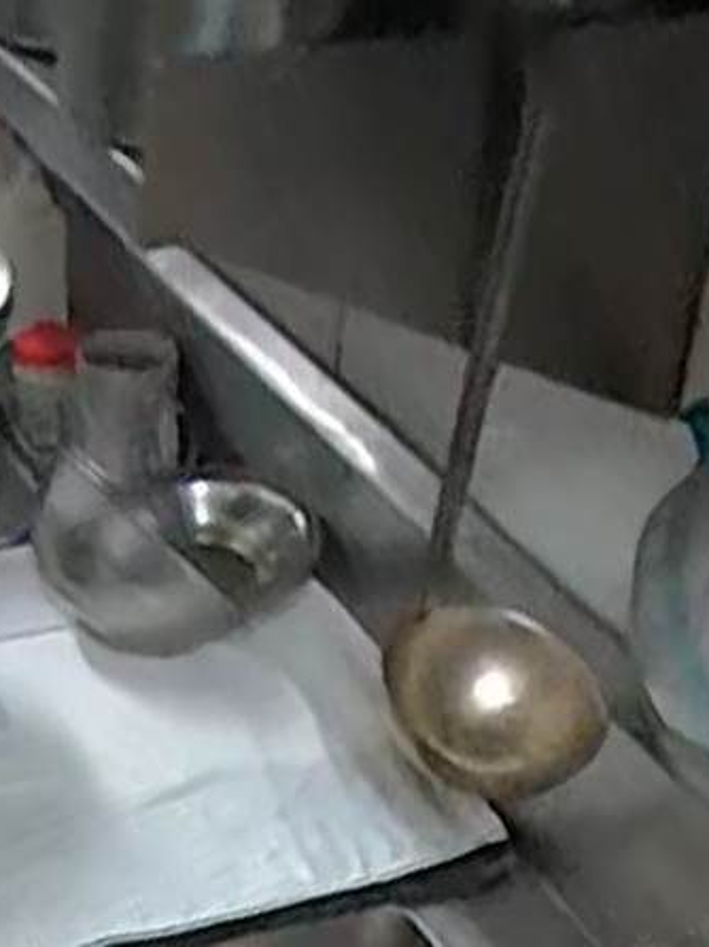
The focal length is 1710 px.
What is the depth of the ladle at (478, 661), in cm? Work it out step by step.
Edges: (521, 105), (592, 760)
True size ≈ 32.9 cm
Size in the image = √((592 − 521)² + (760 − 105)²) = 659 px
Depth = focal length × true size / size in the image = 1710 × 32.9 / 659 = 85.4 cm
